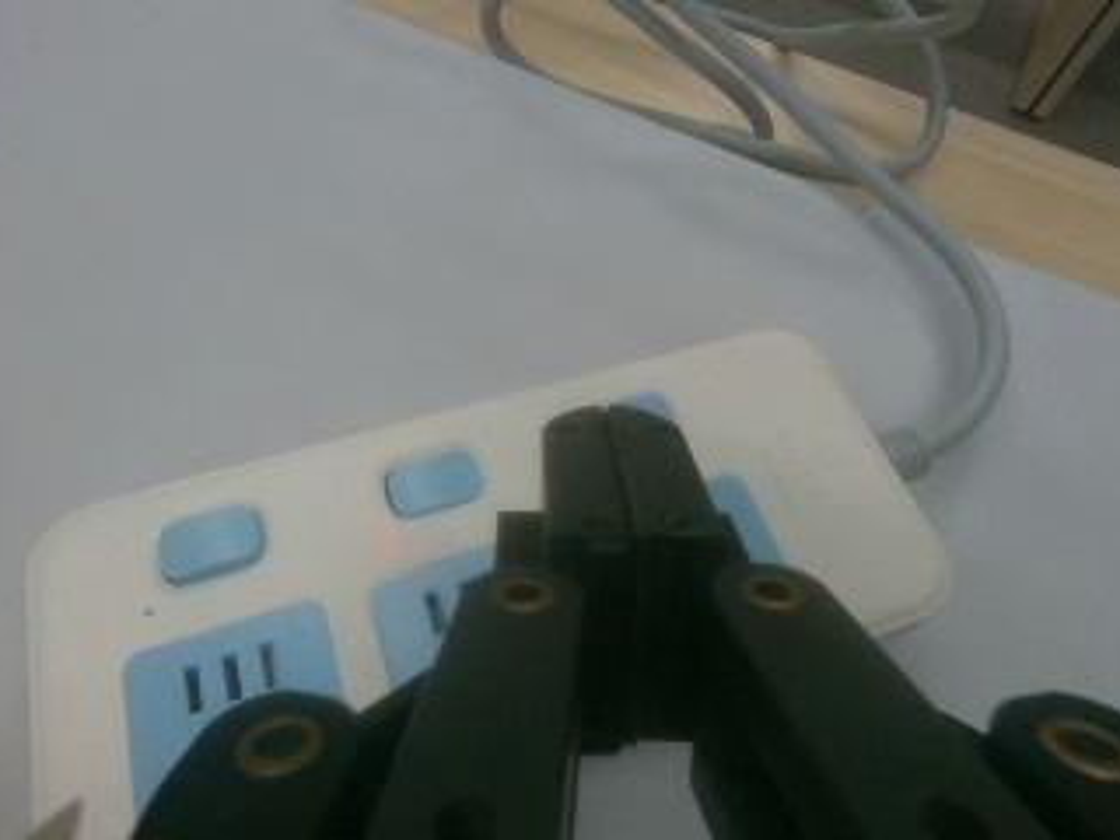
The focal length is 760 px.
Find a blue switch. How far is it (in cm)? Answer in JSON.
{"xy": [211, 544], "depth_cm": 13.8}
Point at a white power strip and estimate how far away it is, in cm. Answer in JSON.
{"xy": [257, 579], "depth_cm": 13.7}
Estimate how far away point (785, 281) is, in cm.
22.3
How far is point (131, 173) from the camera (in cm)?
22.5
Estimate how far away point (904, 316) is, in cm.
21.9
